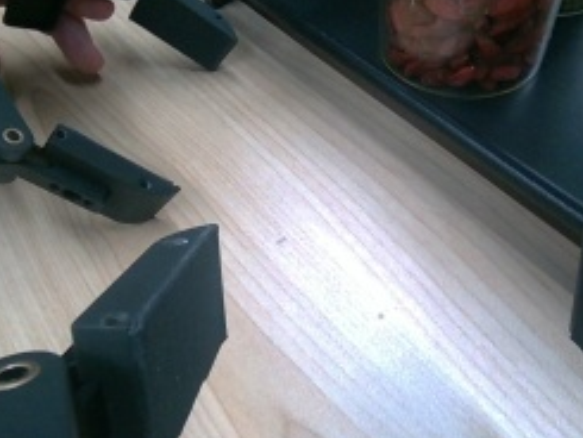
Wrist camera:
how far away is the surface at (91, 10) from the camera in this shot

0.223 m

Which is farther out, the surface at (89, 343) or the surface at (362, 310)?

the surface at (362, 310)

Compute the depth of the surface at (24, 227) in camera coordinates.

0.195 m

how far apart the surface at (91, 10) and the surface at (555, 58)

0.189 m

